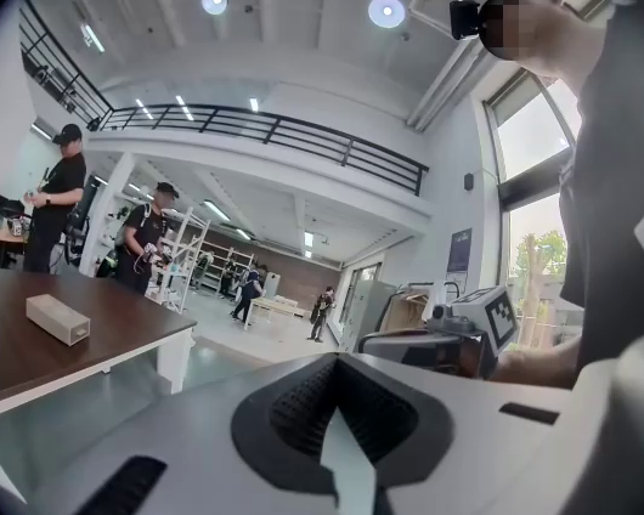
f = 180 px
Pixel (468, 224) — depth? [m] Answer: 1.526 m
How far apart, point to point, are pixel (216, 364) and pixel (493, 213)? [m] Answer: 3.672 m
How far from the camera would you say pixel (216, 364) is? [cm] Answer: 205.7 cm
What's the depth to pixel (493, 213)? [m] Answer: 1.344 m
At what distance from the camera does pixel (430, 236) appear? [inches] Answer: 85.8 in
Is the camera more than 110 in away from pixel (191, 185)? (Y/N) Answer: Y
